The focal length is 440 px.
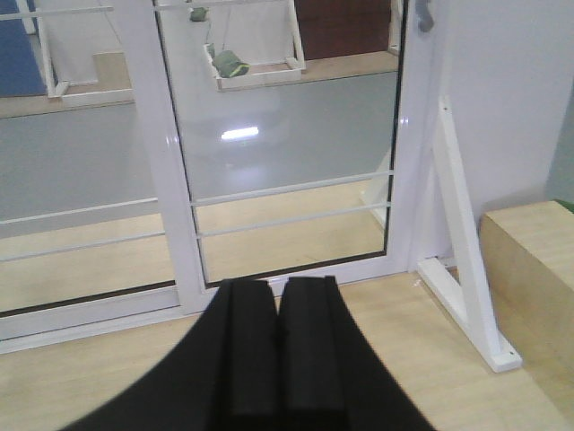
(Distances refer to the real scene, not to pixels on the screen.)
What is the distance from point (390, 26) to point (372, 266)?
0.73 metres

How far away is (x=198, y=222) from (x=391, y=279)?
2.129 feet

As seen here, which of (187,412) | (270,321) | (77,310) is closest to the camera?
(187,412)

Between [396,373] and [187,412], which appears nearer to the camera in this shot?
[187,412]

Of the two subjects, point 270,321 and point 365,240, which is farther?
point 365,240

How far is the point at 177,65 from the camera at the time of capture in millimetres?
1001

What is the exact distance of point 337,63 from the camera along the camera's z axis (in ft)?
3.57

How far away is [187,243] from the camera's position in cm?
122.8

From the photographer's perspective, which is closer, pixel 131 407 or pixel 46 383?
pixel 131 407

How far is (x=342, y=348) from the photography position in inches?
3.56

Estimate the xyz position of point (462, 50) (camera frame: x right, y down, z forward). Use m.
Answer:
(0.460, -0.367, 1.126)

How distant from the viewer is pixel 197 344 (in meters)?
0.09

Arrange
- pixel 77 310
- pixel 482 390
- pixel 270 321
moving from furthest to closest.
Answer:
pixel 77 310, pixel 482 390, pixel 270 321

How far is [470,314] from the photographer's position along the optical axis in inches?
44.86

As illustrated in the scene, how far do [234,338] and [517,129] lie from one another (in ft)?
4.47

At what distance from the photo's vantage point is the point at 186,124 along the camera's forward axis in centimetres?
106.7

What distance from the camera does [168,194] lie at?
3.752 ft

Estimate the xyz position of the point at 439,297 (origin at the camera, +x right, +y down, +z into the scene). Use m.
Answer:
(0.482, 0.303, 1.342)

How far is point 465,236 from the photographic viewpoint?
1.17m

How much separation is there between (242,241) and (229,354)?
1214mm

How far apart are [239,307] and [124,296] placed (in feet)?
4.29

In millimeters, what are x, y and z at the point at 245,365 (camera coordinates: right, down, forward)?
(-7, 33, 87)

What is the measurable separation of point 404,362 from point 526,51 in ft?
2.74
